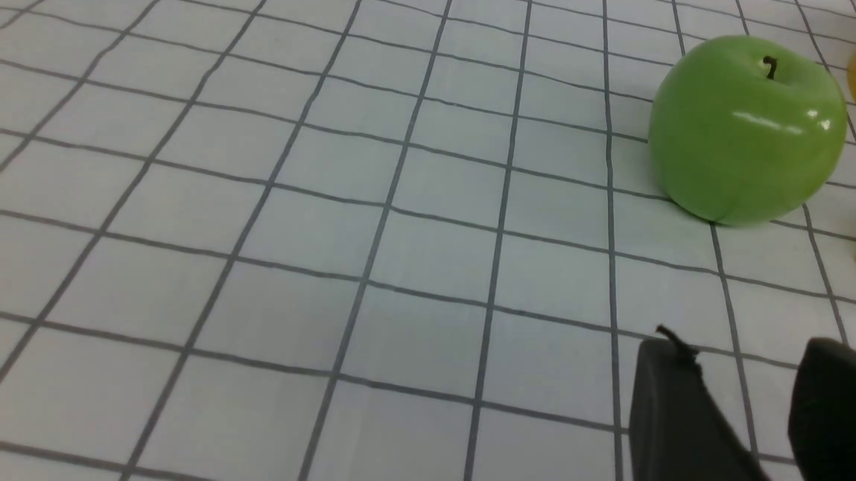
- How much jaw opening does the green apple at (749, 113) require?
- 8 cm.
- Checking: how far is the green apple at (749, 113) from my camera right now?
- 26 cm.
